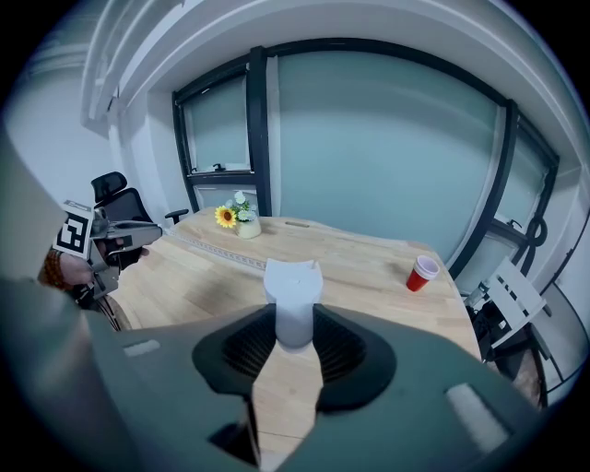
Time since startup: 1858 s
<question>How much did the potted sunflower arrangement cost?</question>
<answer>I can't tell what the flower arrangement cost just from looking at it.</answer>
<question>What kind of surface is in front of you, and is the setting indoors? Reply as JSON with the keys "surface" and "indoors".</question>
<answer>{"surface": "light wooden table", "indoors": true}</answer>
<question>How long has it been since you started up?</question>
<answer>1858 s</answer>
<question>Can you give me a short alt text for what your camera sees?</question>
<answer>A gripper holds a white object above a wooden table with a flower pot and a cup on it, in front of large windows.</answer>
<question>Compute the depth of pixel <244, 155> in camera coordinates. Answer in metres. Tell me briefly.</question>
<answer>0.924 meters from the camera.</answer>
